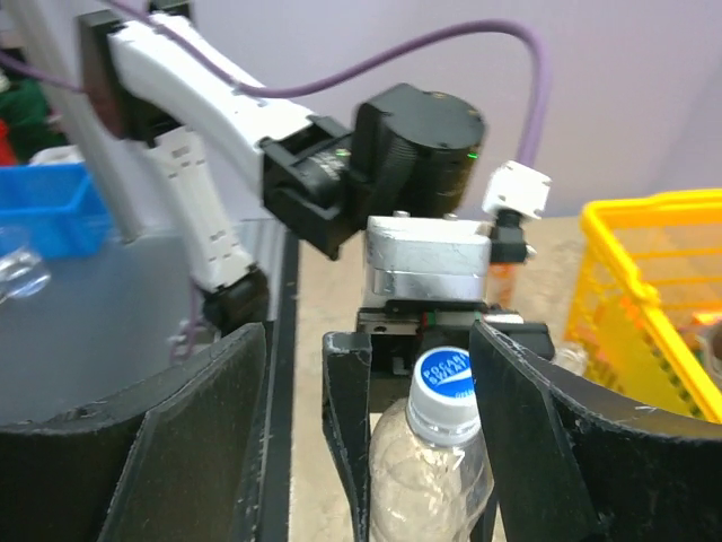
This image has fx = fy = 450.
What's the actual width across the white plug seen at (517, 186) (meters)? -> About 0.023 meters.
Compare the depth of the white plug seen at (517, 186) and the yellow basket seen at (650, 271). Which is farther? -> The yellow basket.
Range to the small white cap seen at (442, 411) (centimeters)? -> About 16.9 centimeters.
